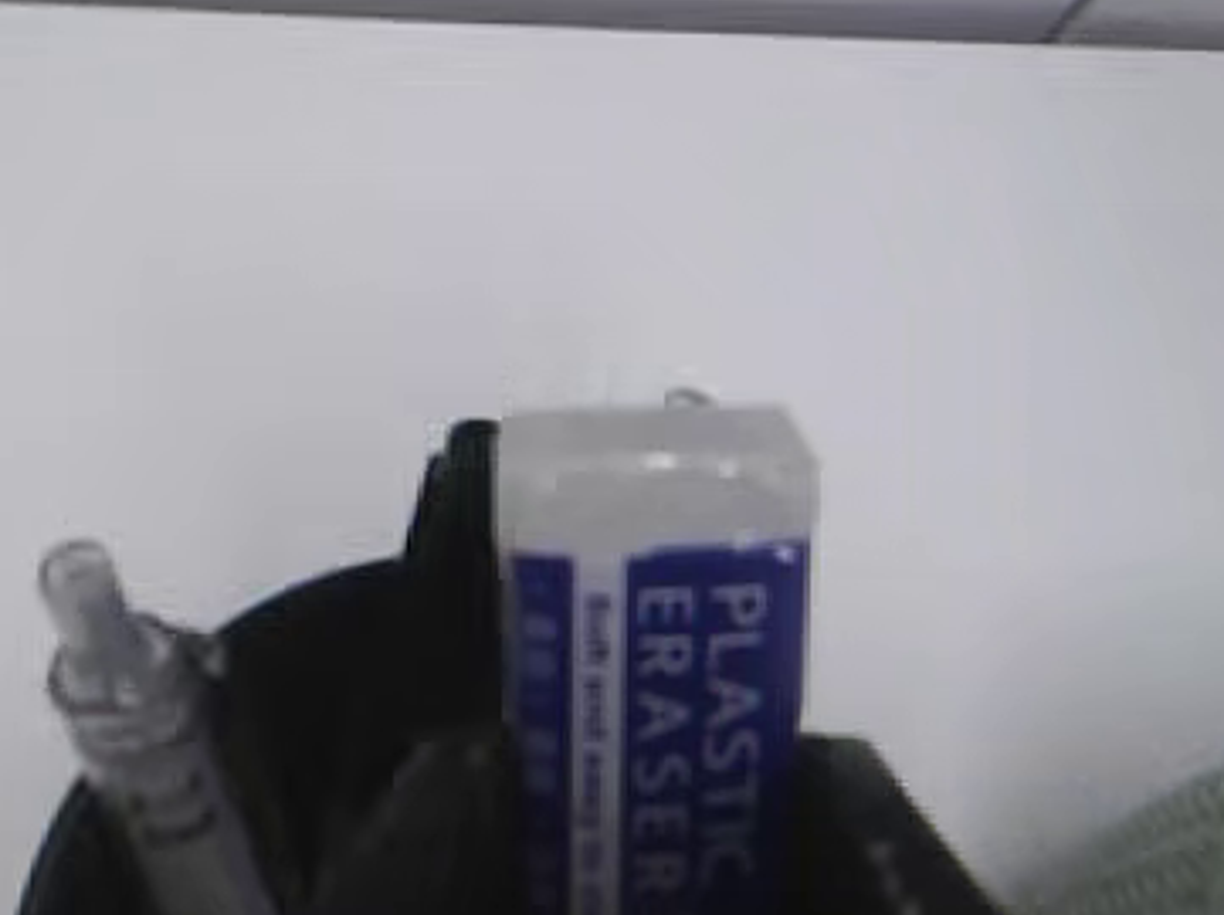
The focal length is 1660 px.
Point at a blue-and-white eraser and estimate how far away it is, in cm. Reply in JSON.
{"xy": [656, 750], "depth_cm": 10.4}
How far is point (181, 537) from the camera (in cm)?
26.6
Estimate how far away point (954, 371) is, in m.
0.315
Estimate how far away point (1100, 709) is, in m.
0.299
